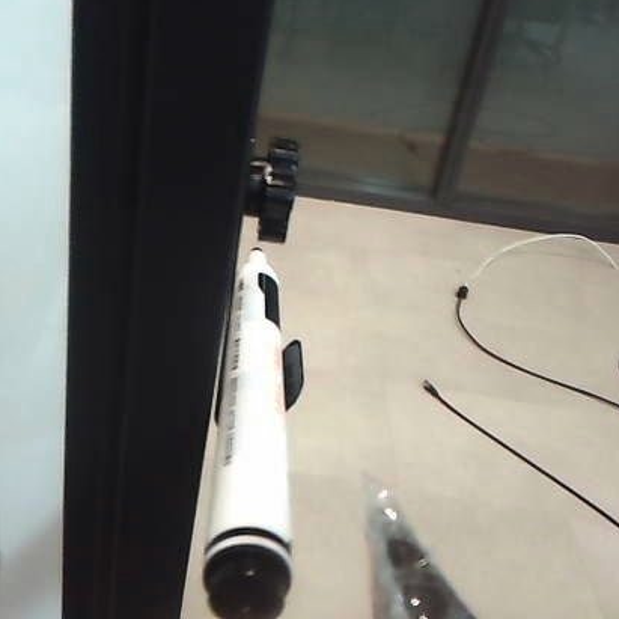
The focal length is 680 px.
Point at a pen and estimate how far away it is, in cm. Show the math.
Pixel: (252, 446)
Endpoints: (216, 432), (287, 436)
Span in pixels = √((287 - 216)² + (436 - 432)²) = 71 px
Physical span ≈ 1.5 cm
Depth = focal length × physical span / span in pixels = 680 × 1.5 / 71 = 14.4 cm
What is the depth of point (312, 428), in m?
1.361
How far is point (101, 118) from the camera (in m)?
0.132
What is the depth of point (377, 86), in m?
2.069
